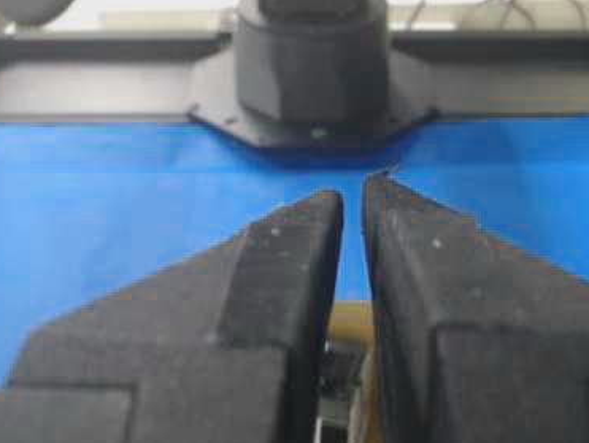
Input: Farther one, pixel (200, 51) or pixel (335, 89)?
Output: It would be pixel (200, 51).
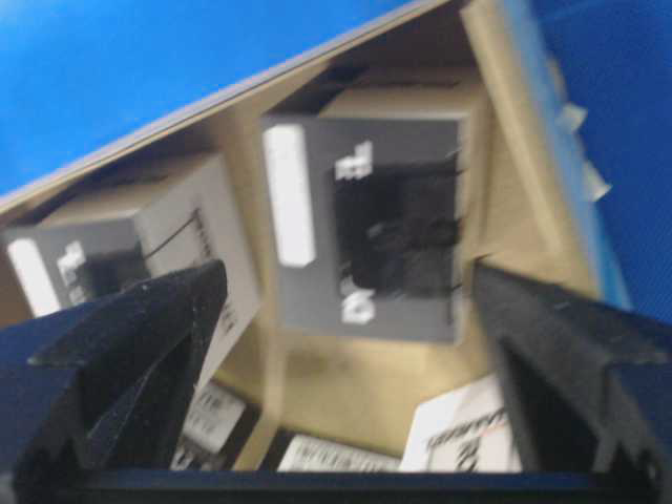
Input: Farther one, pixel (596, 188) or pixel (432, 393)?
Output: It would be pixel (432, 393).
